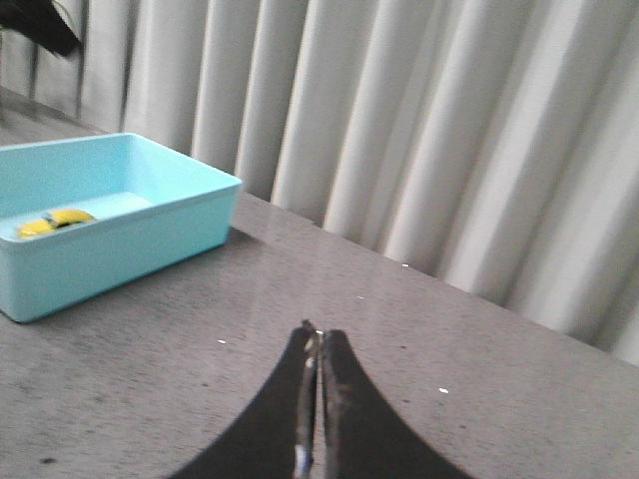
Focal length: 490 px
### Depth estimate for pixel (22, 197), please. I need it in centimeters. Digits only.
66.8

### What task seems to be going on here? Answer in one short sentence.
A gripper seems to be picking up or placing items in a container, though it's not holding anything clearly visible.

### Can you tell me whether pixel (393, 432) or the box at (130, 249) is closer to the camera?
pixel (393, 432)

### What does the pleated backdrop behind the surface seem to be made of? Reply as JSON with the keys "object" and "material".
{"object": "backdrop", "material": "fabric"}

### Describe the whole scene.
A light-blue, open-topped container sits on a speckled grey-brown surface at the left, with something yellow and dark inside it. Pale grey pleated curtains hang behind the surface. Dark gripper fingers point into view from the bottom edge, and part of another dark object shows at the top left.

